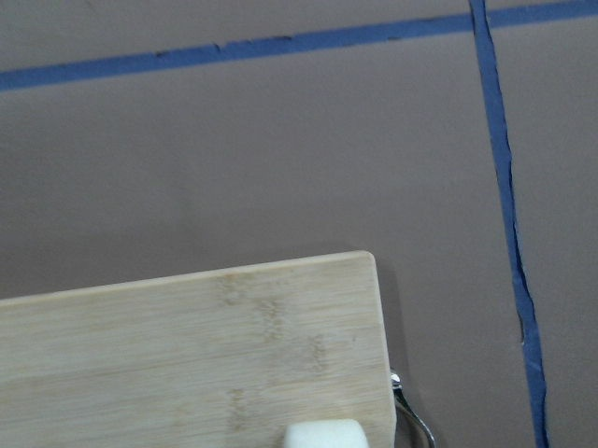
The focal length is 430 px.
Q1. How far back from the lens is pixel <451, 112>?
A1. Around 224 mm.

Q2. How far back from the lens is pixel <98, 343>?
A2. Around 194 mm.

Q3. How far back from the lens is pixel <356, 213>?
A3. Around 220 mm.

